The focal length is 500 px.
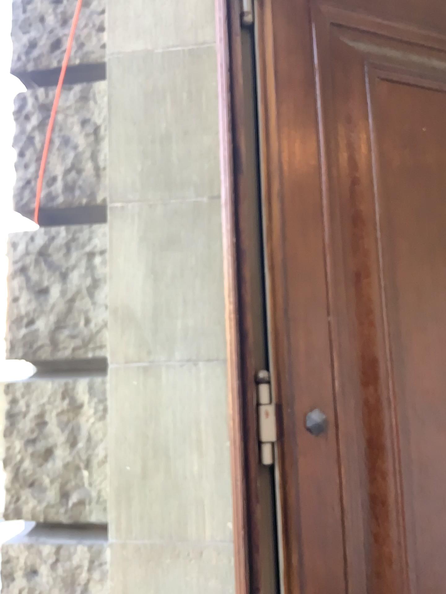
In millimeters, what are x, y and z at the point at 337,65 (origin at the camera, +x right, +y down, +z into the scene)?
(339, -667, 1488)

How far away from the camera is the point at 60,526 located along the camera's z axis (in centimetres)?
162

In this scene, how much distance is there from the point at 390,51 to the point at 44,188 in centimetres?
121

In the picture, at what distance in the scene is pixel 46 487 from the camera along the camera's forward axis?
5.24ft

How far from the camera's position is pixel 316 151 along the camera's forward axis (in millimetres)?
1406

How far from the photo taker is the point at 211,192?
5.13ft

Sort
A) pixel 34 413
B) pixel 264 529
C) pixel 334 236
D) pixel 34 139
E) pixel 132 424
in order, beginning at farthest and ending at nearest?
pixel 34 139 > pixel 34 413 > pixel 132 424 > pixel 334 236 > pixel 264 529

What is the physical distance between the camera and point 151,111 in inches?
63.9

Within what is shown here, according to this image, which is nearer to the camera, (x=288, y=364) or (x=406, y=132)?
(x=288, y=364)

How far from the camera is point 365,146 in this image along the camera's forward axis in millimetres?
1454

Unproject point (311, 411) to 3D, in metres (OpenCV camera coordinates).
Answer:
(0.23, 0.31, 1.29)

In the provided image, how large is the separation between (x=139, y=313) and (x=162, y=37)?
0.91 metres

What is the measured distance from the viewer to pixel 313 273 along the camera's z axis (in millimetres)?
1349

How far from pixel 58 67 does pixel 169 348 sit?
1073 mm

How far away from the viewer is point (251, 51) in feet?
4.65

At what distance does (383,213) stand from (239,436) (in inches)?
30.0

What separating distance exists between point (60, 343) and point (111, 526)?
58 centimetres

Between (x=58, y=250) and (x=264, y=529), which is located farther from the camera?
(x=58, y=250)

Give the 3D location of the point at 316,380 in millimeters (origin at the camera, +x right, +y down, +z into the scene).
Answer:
(244, 234, 1308)

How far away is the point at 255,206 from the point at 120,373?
0.64m

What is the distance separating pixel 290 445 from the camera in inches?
50.0

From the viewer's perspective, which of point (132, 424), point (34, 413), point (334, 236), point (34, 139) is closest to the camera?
point (334, 236)

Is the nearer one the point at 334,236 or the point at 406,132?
the point at 334,236
